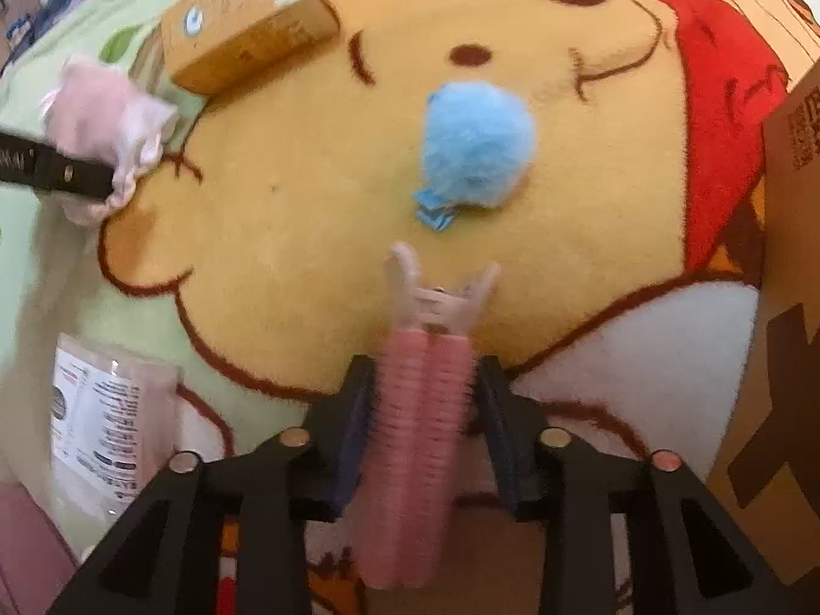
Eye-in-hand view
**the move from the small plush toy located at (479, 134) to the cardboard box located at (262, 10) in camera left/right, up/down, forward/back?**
left 85 millimeters; up 69 millimeters; forward 14 millimeters

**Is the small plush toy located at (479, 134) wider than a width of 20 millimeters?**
yep

